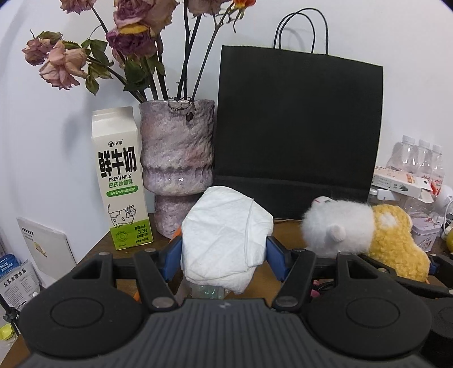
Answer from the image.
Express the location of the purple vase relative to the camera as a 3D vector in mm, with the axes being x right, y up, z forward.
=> (-71, 45, 303)
